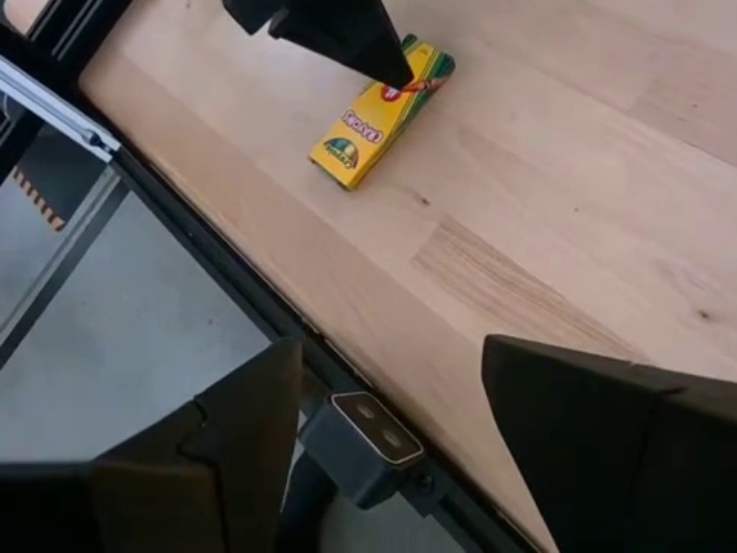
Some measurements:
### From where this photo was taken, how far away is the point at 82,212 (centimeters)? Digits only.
168.0

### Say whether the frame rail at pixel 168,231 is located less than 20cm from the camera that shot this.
no

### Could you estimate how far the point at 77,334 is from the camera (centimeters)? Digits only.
157.0

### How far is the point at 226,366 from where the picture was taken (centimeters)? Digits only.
132.2

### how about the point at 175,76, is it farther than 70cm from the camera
no

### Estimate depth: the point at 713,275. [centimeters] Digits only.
22.8

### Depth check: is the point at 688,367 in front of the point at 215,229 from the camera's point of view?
yes

